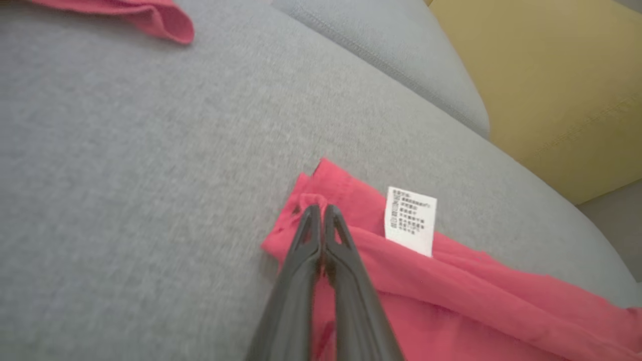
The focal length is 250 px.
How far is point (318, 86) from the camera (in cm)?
19.5
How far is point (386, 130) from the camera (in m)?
0.208
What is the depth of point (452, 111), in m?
0.510
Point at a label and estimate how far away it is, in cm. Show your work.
Pixel: (410, 220)
Endpoints: (384, 219), (434, 223)
Size in the image = √((434 − 384)² + (223 − 219)²) = 50 px
True size ≈ 2.7 cm
Distance = focal length × true size ÷ size in the image = 250 × 2.7 ÷ 50 = 13.5 cm
